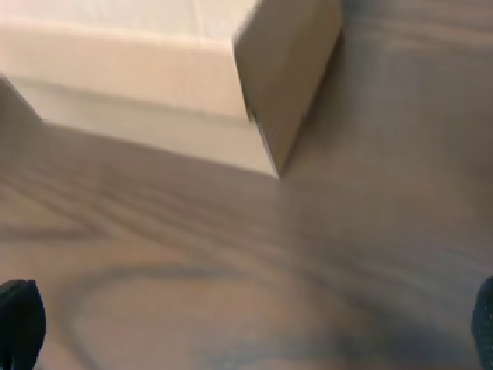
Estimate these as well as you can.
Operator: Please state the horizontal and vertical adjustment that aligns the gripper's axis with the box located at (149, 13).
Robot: 0.049 m left, 0.040 m up.
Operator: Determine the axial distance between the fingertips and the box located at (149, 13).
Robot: 0.143 m.
